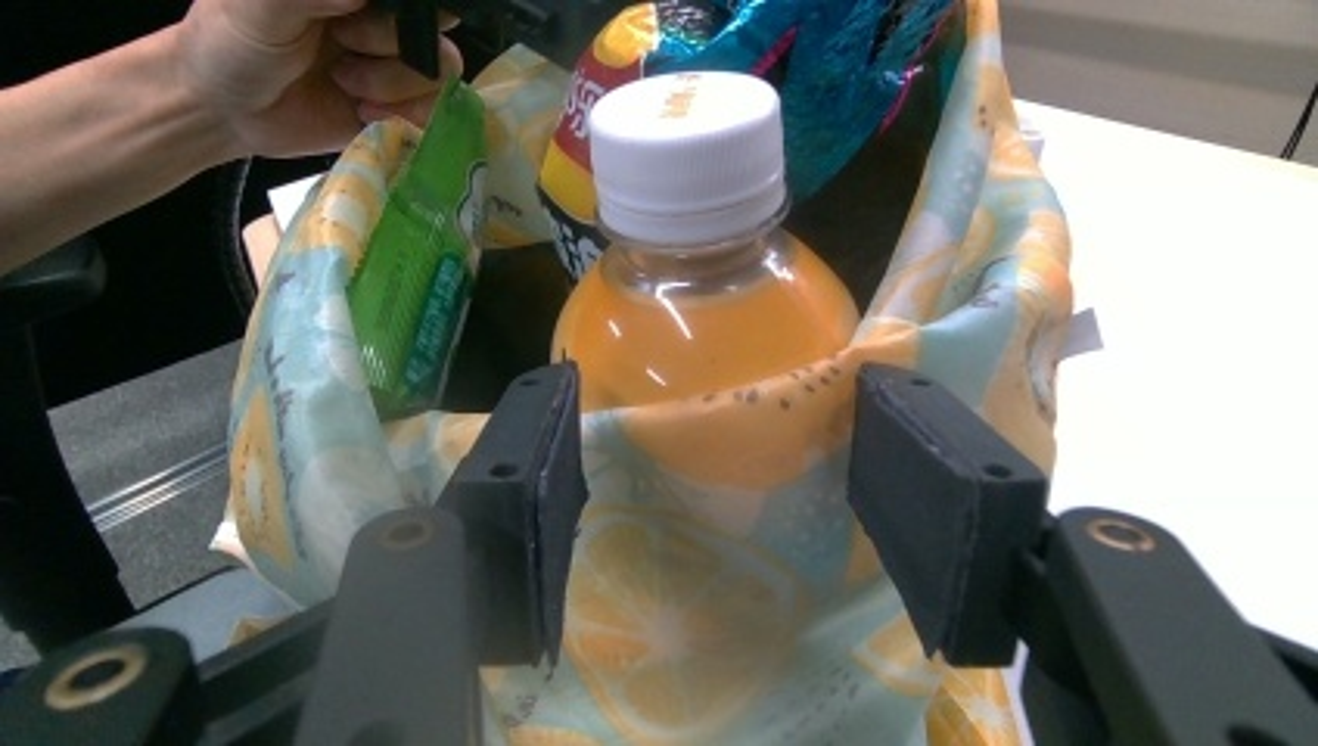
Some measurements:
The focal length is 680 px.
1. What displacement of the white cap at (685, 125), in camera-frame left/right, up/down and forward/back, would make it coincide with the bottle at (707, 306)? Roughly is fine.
right: 0 cm, down: 2 cm and forward: 1 cm
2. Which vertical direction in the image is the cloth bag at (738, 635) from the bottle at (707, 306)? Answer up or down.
down
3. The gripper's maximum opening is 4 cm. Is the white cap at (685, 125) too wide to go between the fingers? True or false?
false
